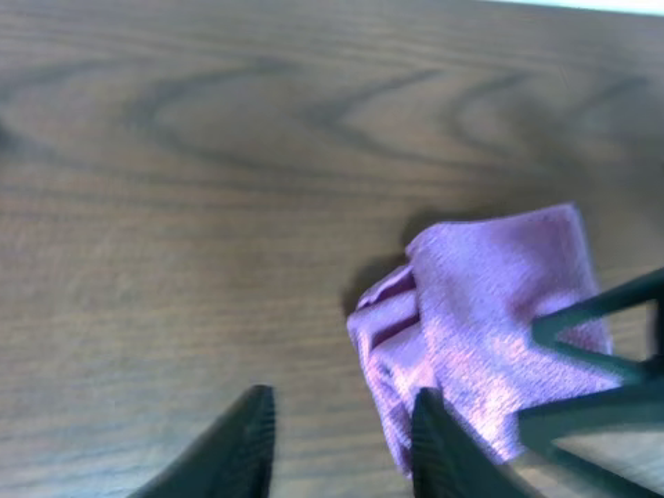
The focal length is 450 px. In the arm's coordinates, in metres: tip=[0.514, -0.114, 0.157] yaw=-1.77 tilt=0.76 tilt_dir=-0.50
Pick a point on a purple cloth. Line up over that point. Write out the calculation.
Purple cloth: pixel (494, 271)
Spot straight below the gripper: (254, 383)
Error right in the picture ≈ 0.133 m
Error up in the picture ≈ 0.065 m
Picture right, in the arm's axes = (cos(yaw), sin(yaw)) = (cos(-1.77), sin(-1.77)) = (-0.198, -0.980)
Picture up, in the arm's axes = (-sin(yaw), cos(yaw)) = (0.980, -0.198)
Move = error right × picture right + error up × picture up = 0.133 × (-0.198, -0.980) + 0.065 × (0.980, -0.198) = (0.037, -0.143) m
Goal = tip + move = (0.514, -0.114) + (0.037, -0.143) = (0.551, -0.257) m
Length of the move = √(0.037² + (-0.143)²) = 0.148 m
Lined up already (within 0.02 m)? 0.148 ≥ 0.02, so no
